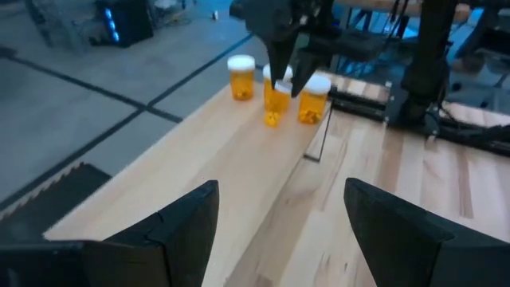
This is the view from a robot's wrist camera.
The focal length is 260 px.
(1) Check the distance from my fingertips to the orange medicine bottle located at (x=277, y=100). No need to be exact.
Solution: About 327 mm.
